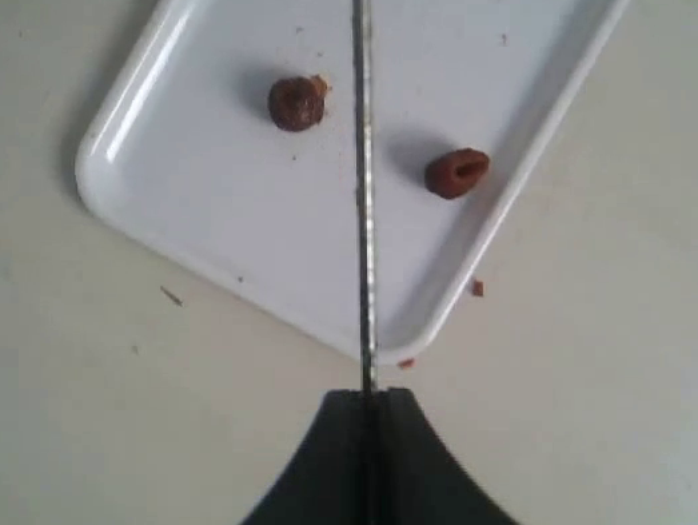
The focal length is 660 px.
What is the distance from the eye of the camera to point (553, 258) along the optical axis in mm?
322

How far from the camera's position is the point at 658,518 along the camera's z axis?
0.323m

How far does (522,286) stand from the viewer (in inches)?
12.70

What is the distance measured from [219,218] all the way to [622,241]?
0.198 meters

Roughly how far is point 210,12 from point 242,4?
0.053ft

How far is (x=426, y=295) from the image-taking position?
1.050 feet

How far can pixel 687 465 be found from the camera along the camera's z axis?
0.322 meters

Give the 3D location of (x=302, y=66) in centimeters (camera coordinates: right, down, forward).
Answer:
(-2.3, -9.6, 32.2)

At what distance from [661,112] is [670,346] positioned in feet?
0.373

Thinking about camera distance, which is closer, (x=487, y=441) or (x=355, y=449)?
(x=355, y=449)

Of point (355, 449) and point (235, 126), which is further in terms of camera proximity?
point (235, 126)

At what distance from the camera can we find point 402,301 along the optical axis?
324 mm

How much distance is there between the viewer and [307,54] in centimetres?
32.2

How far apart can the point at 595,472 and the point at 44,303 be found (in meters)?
0.284

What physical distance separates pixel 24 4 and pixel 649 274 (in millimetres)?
333

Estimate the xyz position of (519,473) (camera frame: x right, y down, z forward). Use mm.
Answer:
(84, 104, 325)

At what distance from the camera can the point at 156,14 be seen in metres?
0.317

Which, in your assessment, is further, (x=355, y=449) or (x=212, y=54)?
(x=212, y=54)

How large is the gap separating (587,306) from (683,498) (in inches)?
4.12

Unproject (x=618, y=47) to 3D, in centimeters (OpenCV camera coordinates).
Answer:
(13.1, -10.4, 31.8)

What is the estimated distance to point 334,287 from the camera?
32.4 centimetres
